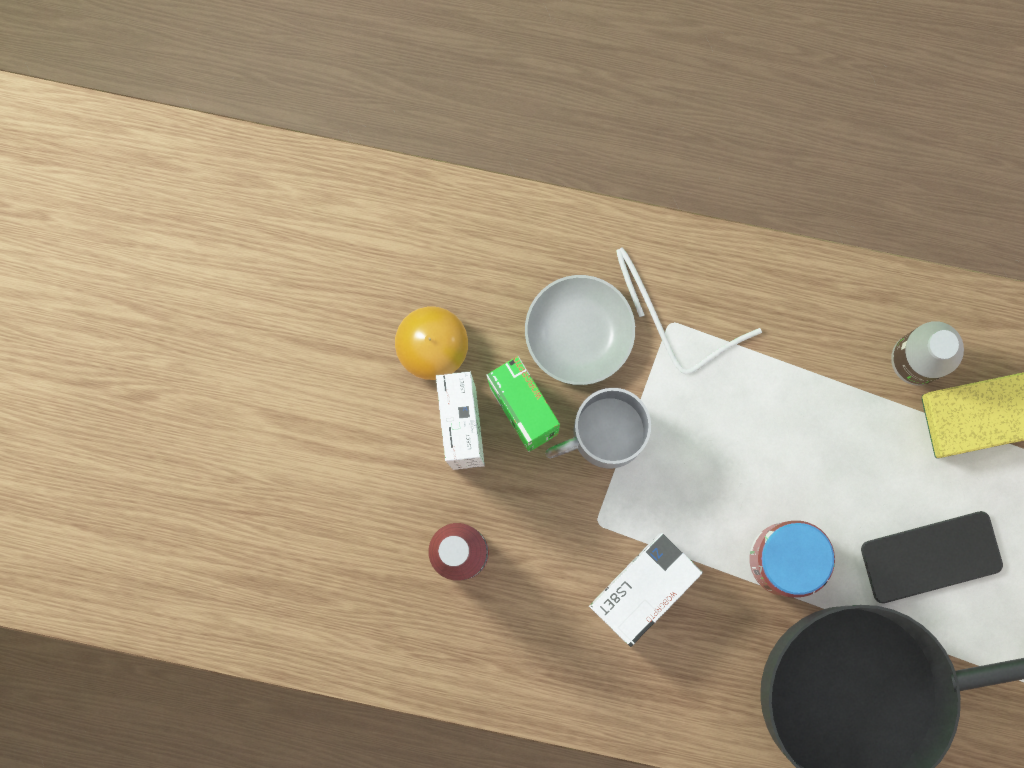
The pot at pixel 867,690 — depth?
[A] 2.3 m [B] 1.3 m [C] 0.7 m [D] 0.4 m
A
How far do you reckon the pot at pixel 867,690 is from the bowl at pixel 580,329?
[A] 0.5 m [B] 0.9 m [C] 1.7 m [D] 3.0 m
A
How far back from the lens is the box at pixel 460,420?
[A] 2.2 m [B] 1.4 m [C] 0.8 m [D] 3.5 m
A
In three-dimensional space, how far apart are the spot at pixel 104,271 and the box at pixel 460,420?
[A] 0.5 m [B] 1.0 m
A
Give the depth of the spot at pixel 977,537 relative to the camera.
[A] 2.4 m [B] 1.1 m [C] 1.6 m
A
